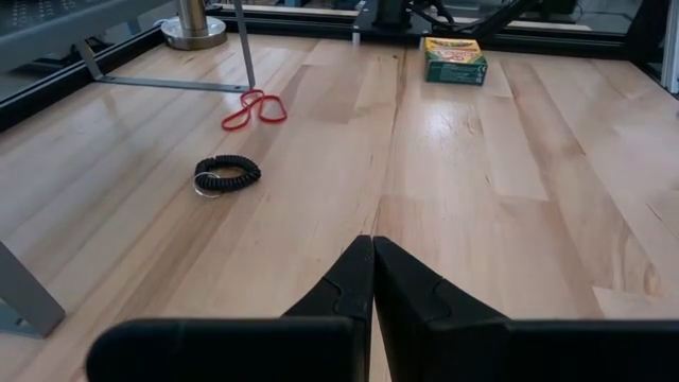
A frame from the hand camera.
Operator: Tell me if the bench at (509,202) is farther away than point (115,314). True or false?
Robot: True
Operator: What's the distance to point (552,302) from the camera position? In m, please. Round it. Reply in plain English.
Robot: The distance from the camera to point (552,302) is 0.20 m.
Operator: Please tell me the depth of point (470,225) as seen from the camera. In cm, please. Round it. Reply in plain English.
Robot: The distance from the camera to point (470,225) is 25 cm.
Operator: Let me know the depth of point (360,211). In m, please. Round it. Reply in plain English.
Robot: Point (360,211) lies at roughly 0.26 m from the camera.
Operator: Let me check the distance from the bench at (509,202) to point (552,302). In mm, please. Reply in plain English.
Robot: A string stretched from the bench at (509,202) to point (552,302) would measure 90 mm.
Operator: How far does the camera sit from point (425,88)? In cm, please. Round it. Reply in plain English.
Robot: The camera is separated from point (425,88) by 43 cm.
